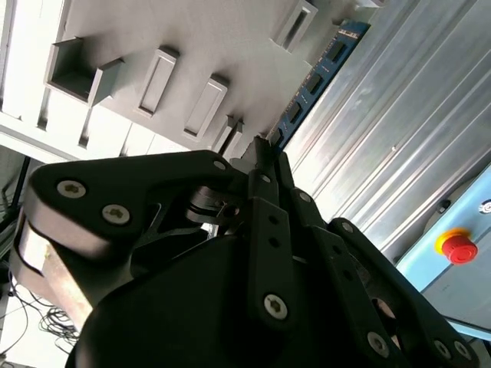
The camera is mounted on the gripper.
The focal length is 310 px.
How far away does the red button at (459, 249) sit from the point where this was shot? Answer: about 29.7 cm
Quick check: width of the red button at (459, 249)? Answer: about 3.1 cm
